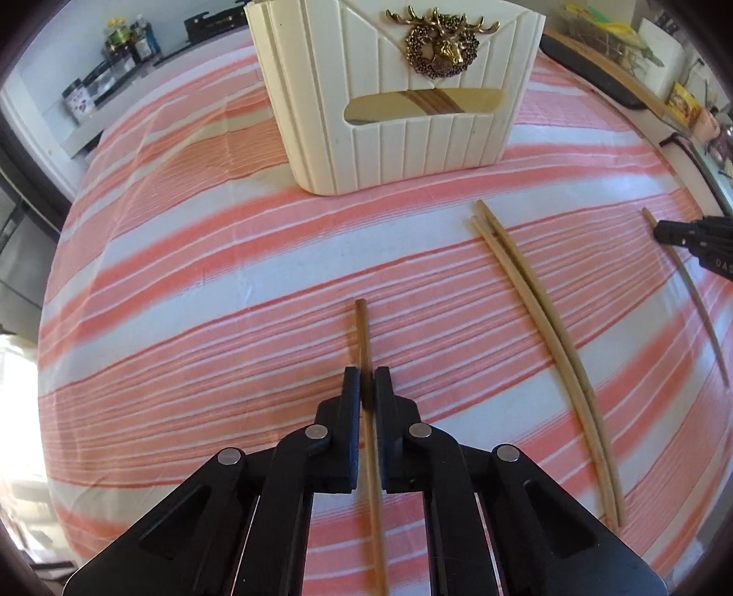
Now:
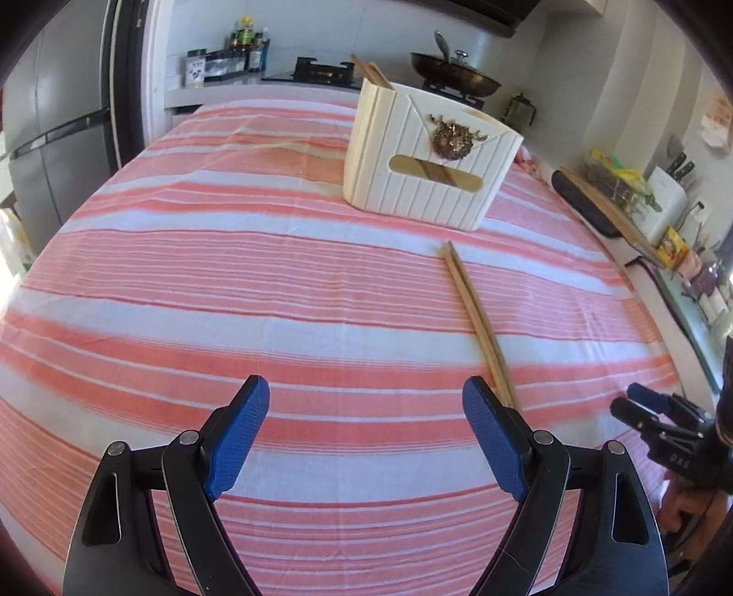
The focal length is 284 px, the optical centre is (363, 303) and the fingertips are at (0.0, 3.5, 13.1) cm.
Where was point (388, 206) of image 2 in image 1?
[370, 177]
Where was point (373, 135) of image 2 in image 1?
[294, 82]
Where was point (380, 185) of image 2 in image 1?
[346, 153]
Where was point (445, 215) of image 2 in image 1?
[459, 156]
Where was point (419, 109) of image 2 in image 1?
[361, 8]
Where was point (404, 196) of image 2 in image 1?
[389, 153]
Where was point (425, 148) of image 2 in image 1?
[399, 70]
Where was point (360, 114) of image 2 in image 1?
[259, 53]
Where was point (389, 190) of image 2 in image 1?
[363, 155]
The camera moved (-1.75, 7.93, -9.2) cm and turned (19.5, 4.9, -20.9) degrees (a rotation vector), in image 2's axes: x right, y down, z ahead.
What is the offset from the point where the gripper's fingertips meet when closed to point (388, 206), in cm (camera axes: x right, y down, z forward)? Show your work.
Same point in image 1: (370, 177)
Lens distortion: small
With the camera's turn undone = (370, 177) rotated by (-19.5, -4.9, 20.9) degrees = (371, 285)
Shift in y = 285 − 206 = 79 px
Pixels from centre = 285 − 303 = -18 px
Depth = (focal length × move down − pixels from centre × move ahead) / shift = (284 × 7.93 − (-18) × (-9.2)) / 79 = (2252.12 − 165.6) / 79 = 2086.52 / 79 = 26.4 cm
Right of the camera ≈ 2.4 cm
Down from the camera ≈ -9.4 cm
From the fingertips = (right, down, depth) − fingertips = (2.4, -9.4, 26.4) − (0.0, 3.5, 13.1) = (2.4, -12.9, 13.3) cm
Between the fingers? no
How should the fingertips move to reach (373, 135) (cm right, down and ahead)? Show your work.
Same point in image 1: (294, 82)
Lens distortion: large, but it has little effect on this depth
With the camera's turn undone = (294, 82) rotated by (-19.5, -4.9, 20.9) degrees = (337, 194)
Shift in y = 194 − 135 = 59 px
Pixels from centre = 194 − 303 = -109 px
Depth = (focal length × move down − pixels from centre × move ahead) / shift = (284 × 7.93 − (-109) × (-9.2)) / 59 = (2252.12 − 1002.8) / 59 = 1249.32 / 59 = 21.2 cm
Right of the camera ≈ 0.8 cm
Down from the camera ≈ -14.4 cm
From the fingertips = (right, down, depth) − fingertips = (0.8, -14.4, 21.2) − (0.0, 3.5, 13.1) = (0.8, -17.9, 8.1) cm
Between the fingers? no
